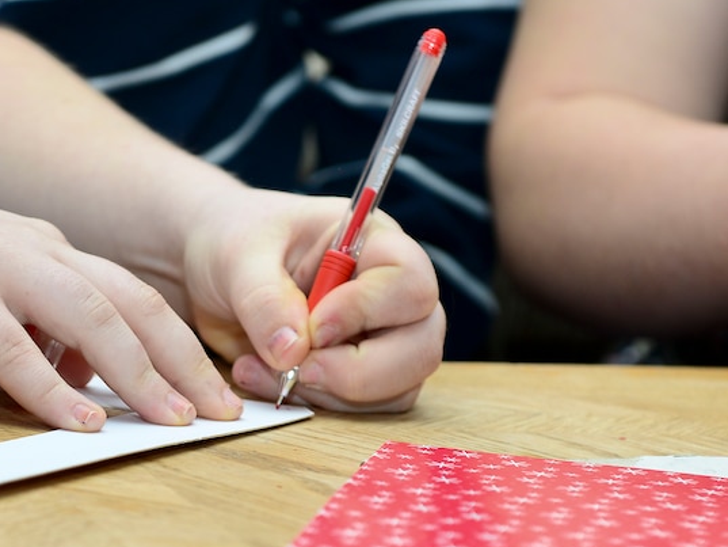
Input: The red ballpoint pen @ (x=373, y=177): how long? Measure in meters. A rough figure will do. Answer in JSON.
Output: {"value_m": 0.14}
